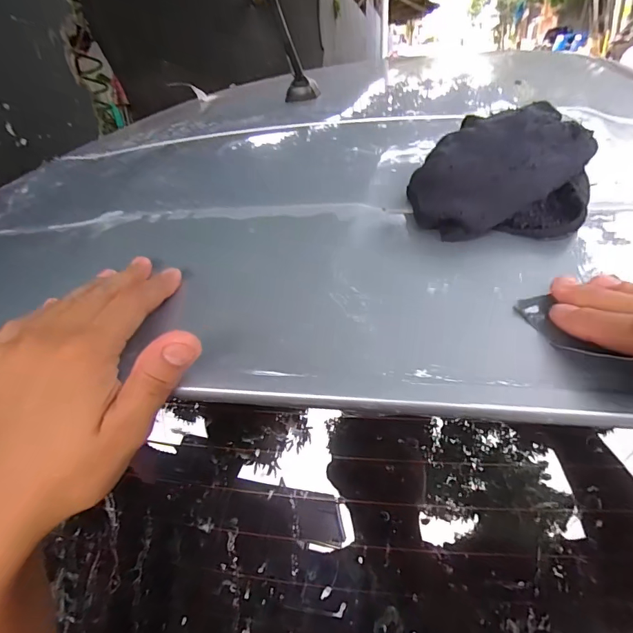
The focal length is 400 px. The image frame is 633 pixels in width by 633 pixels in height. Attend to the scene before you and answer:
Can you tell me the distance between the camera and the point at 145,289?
0.26 metres

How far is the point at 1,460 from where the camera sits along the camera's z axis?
189 millimetres

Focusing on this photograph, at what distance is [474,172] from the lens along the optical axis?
27.6 cm

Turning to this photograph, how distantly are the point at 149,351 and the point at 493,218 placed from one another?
9.03 inches

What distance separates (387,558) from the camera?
0.29 meters

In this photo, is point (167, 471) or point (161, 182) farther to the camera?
point (161, 182)

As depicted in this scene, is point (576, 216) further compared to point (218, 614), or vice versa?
point (218, 614)

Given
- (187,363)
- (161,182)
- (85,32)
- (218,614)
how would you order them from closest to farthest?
(187,363)
(218,614)
(161,182)
(85,32)

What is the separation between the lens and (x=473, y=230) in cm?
27.1

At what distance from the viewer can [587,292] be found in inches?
8.36

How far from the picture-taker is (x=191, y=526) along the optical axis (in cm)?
32.3

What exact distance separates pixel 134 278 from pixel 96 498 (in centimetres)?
13.4

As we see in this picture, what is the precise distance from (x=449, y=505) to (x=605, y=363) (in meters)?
0.16

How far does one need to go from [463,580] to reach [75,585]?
320 mm

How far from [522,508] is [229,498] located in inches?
8.61

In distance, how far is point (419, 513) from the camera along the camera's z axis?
0.954 ft

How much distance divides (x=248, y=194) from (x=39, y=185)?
31.6 cm

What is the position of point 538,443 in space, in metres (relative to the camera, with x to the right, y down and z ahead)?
(0.162, 0.093, 0.292)

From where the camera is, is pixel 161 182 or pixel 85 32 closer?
pixel 161 182

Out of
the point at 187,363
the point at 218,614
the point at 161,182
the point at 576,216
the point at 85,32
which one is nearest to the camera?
the point at 187,363

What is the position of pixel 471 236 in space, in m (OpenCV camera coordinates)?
(0.106, -0.055, 0.273)

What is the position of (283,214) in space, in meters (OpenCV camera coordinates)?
(-0.027, -0.082, 0.326)

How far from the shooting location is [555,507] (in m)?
0.28
